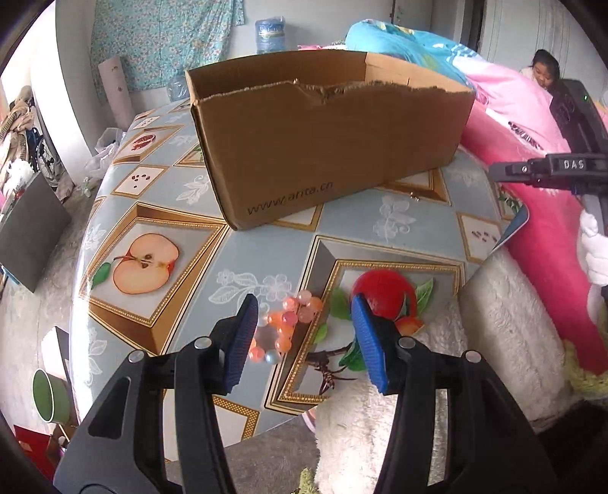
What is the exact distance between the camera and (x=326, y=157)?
0.564ft

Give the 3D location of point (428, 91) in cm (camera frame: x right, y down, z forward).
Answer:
(10.9, -13.3, 15.4)

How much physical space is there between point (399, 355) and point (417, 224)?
157 mm

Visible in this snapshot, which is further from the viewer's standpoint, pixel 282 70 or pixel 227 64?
pixel 282 70

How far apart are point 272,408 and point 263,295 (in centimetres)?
7.7

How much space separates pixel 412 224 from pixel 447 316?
3.54 inches

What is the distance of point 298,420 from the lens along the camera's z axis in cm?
11.7

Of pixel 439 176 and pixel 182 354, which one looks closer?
pixel 182 354

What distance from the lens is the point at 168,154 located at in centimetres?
28.2

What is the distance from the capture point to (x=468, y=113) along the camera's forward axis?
20.4cm

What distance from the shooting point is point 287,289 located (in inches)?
6.35

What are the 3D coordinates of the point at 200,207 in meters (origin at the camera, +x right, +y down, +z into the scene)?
(-0.104, -0.034, 0.212)

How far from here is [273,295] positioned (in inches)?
6.24

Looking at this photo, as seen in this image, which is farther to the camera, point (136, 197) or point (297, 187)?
point (136, 197)

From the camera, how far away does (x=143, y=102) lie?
1384mm

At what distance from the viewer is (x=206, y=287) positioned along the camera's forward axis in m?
0.160

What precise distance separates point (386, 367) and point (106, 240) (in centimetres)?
26.8

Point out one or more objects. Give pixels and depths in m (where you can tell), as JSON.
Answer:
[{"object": "white fluffy seat", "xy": [380, 437]}, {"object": "green cup", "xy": [49, 395]}, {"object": "round table", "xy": [160, 190], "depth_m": 0.230}, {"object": "box", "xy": [327, 144], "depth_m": 0.162}]
